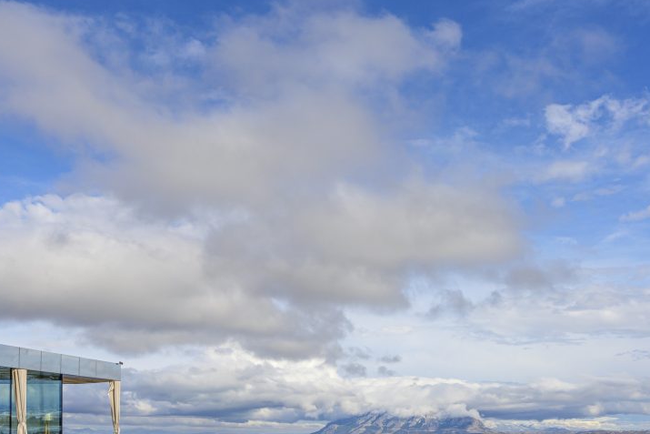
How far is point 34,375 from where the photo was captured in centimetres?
2909

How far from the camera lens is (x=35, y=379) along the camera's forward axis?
29275mm

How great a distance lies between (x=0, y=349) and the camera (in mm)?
25941

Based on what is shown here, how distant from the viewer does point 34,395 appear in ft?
95.0

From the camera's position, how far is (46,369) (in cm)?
2874
